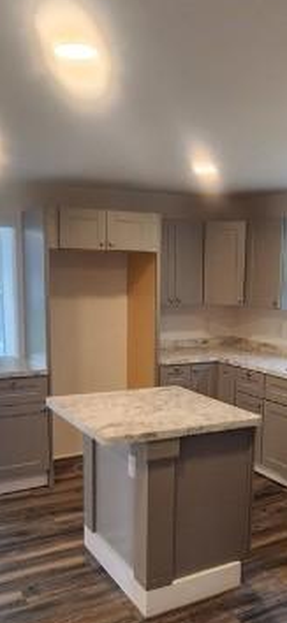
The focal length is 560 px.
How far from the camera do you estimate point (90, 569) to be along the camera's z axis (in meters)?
3.04

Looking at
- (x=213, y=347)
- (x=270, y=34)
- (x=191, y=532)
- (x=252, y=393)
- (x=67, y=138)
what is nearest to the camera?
(x=270, y=34)

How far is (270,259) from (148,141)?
1.90m

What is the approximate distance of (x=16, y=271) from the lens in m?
4.81

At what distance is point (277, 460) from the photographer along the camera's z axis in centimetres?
424

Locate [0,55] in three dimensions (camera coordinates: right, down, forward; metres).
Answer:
(-0.53, -0.95, 2.24)

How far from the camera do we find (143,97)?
271cm

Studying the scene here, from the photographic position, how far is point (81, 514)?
380 centimetres

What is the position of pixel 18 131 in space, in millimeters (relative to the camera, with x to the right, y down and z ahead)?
(-680, -971, 3228)

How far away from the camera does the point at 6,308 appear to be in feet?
16.6

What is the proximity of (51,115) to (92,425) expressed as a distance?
1572mm

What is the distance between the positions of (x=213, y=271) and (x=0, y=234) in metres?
1.96

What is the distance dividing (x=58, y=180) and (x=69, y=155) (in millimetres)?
960

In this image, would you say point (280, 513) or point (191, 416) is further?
point (280, 513)

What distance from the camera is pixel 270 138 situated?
3312mm

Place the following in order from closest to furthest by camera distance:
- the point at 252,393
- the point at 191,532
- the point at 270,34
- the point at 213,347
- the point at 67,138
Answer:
the point at 270,34, the point at 191,532, the point at 67,138, the point at 252,393, the point at 213,347

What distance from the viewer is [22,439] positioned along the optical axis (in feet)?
13.7

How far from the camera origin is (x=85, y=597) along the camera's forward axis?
2772 millimetres

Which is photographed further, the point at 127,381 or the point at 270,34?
the point at 127,381

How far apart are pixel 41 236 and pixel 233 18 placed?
269 centimetres

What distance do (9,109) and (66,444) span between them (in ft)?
10.1

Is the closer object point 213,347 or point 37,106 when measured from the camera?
point 37,106

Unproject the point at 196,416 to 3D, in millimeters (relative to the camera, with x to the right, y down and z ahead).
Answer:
(264, 529, 2734)
